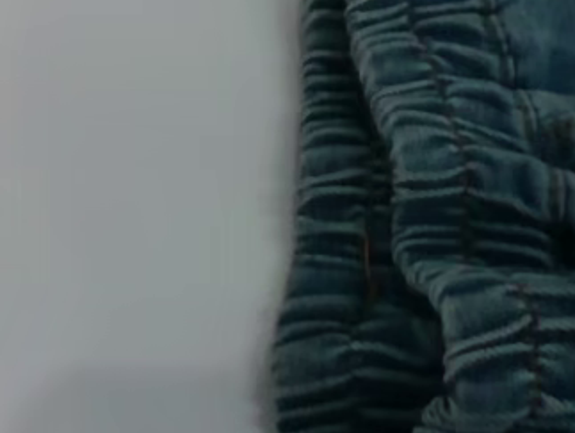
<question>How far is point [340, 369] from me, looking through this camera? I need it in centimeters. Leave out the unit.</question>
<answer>24.8</answer>
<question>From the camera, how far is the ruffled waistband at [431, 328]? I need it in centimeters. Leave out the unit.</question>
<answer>25.1</answer>
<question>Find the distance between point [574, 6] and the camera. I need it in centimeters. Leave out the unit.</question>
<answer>32.1</answer>
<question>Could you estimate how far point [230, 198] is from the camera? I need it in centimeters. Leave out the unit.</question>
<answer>27.4</answer>
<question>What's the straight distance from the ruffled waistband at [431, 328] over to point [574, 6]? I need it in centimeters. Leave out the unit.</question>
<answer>12.0</answer>
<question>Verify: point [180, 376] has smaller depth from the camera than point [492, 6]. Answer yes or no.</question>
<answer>yes</answer>
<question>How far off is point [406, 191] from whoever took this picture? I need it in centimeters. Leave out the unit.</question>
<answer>26.4</answer>
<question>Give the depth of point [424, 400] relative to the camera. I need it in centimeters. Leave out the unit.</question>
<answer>24.3</answer>
